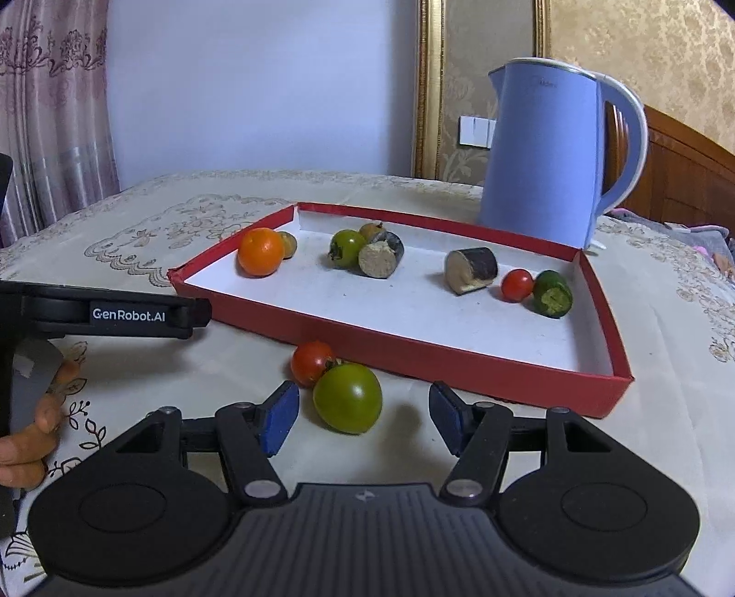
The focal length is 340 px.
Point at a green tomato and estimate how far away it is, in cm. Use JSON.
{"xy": [347, 248], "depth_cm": 29.6}
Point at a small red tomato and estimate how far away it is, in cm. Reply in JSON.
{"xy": [517, 285], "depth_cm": 25.6}
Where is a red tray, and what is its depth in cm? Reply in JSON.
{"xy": [483, 374], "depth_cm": 17.4}
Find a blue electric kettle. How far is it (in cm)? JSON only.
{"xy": [547, 152], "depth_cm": 30.8}
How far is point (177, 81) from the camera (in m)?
0.922
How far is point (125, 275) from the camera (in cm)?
31.1
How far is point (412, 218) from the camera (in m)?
0.342
